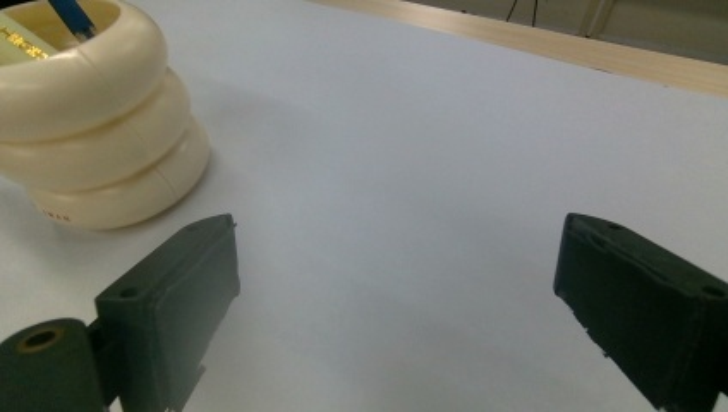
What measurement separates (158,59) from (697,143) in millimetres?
326

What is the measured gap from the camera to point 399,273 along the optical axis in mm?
189

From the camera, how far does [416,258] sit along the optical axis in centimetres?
19.5

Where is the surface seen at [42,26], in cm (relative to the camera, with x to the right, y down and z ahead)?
(-17.9, -10.0, 20.7)

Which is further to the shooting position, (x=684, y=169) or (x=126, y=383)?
(x=684, y=169)

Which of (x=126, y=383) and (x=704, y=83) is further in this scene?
(x=704, y=83)

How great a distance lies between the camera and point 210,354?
0.546ft

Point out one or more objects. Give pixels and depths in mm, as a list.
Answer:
- holder (91, 117): 169 mm

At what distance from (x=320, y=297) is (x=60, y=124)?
140 mm

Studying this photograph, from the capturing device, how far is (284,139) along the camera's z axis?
0.266 m

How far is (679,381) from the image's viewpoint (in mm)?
63

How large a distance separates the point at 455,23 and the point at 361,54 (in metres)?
0.154

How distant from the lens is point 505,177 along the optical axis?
0.754 feet

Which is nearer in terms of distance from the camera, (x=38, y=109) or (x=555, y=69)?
(x=38, y=109)

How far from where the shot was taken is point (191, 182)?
8.91 inches

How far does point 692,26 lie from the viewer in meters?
1.107

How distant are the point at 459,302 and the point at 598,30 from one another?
1434 millimetres

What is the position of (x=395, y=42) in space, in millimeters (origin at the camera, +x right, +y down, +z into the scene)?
(31, -156, 355)
